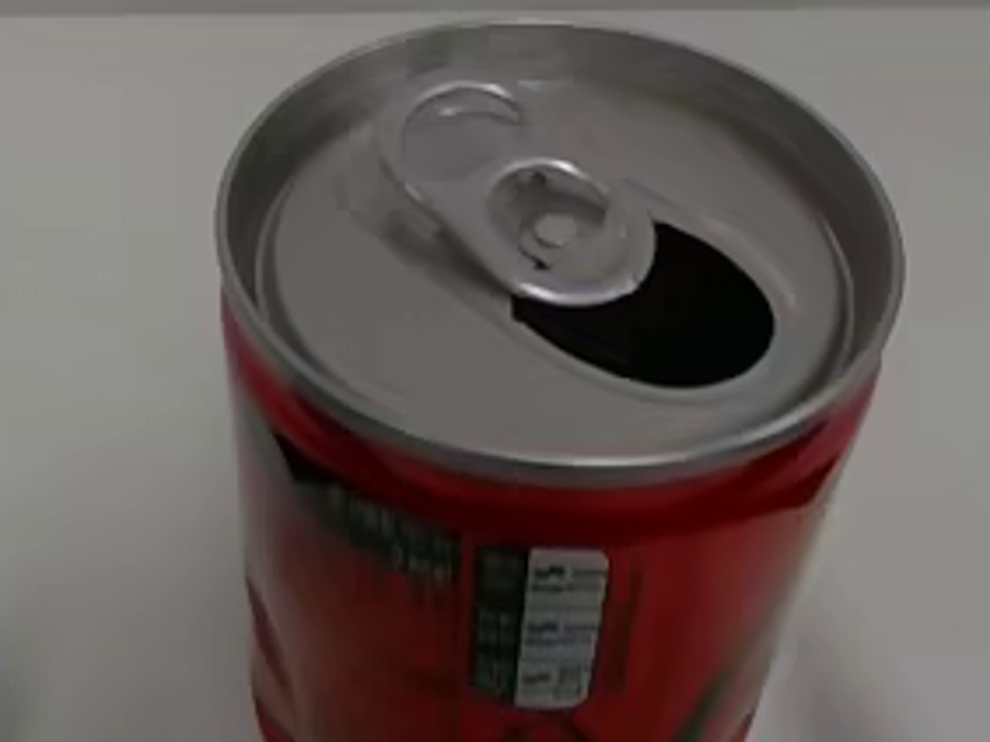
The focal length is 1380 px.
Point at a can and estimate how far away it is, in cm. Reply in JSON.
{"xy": [536, 425], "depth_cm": 9.2}
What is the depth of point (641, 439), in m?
0.092
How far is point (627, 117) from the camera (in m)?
0.119
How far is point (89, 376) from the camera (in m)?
0.231
